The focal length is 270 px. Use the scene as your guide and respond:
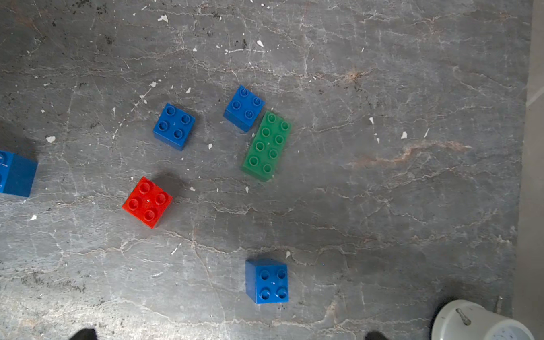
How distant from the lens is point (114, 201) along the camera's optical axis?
248mm

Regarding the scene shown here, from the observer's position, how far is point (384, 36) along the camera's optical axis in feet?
1.272

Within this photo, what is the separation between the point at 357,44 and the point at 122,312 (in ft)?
1.289

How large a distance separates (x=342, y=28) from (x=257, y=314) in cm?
33.5

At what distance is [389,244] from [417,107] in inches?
6.66

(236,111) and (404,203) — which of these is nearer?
(236,111)

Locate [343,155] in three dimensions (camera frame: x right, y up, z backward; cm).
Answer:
(8.1, 1.5, -33.9)

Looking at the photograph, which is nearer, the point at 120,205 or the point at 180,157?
the point at 120,205

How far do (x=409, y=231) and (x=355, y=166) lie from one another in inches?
3.90

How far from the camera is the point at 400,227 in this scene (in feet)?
1.140

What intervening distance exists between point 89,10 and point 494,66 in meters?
0.526

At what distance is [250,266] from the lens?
0.262 m

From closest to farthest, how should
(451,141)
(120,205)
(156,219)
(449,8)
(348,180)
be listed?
(156,219)
(120,205)
(348,180)
(451,141)
(449,8)

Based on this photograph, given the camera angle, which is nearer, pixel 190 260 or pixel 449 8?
pixel 190 260

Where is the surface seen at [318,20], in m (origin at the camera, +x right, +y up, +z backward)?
(0.054, 0.172, -0.359)

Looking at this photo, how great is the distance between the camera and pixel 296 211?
30.8cm

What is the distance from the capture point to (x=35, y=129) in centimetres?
23.5

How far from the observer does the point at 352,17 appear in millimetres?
377

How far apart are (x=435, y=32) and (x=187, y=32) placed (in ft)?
1.094

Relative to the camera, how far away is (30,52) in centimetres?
24.6

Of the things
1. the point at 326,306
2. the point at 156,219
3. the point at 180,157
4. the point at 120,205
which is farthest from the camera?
the point at 326,306

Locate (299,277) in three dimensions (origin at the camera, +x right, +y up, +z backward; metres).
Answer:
(0.028, -0.110, -0.296)

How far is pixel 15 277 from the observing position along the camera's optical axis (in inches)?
8.25
